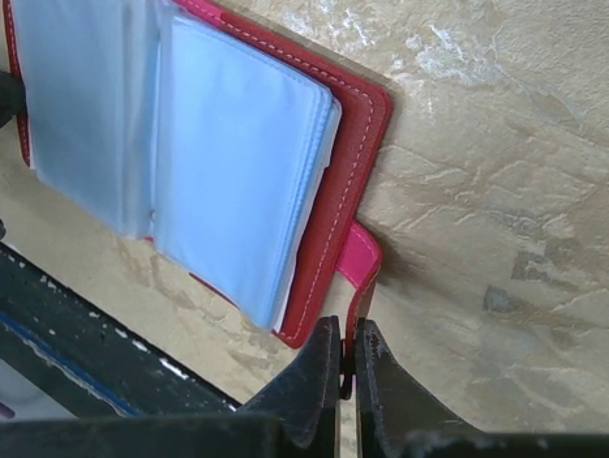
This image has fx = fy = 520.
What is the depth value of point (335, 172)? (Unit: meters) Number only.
0.155
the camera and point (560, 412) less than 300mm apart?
yes
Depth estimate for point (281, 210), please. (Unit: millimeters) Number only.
166
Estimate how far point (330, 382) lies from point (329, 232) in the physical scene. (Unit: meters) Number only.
0.076
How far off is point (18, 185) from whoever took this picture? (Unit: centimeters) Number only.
27.4
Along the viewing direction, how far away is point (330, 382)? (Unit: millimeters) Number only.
93
